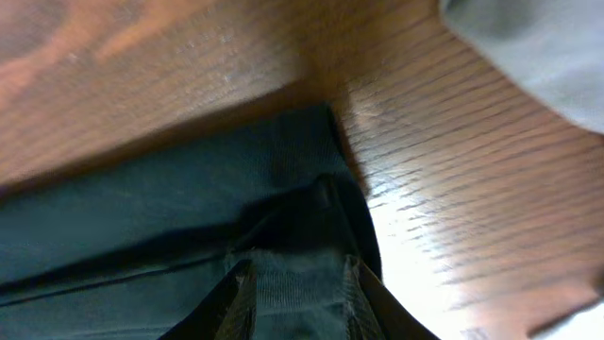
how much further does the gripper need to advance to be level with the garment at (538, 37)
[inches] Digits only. 0.3
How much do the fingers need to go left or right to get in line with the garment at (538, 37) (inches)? right: 2.2
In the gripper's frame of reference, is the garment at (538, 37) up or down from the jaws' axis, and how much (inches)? up: 2.7
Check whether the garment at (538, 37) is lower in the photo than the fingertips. no
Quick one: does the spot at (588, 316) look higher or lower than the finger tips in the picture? lower
